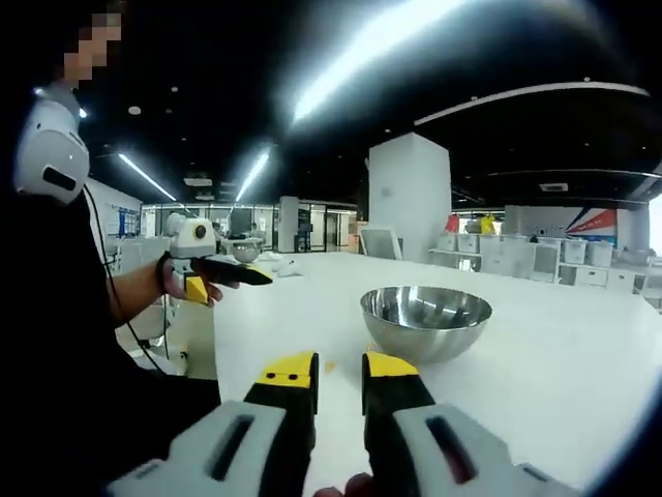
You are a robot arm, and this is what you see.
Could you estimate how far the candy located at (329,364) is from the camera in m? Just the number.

0.28

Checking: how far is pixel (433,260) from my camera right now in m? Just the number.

2.92

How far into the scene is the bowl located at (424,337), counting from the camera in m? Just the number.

0.21

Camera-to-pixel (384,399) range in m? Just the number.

0.07

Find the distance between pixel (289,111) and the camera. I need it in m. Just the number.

2.74

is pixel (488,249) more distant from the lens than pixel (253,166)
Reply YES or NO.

NO

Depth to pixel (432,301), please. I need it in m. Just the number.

0.35

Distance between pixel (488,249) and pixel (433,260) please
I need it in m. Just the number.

0.91

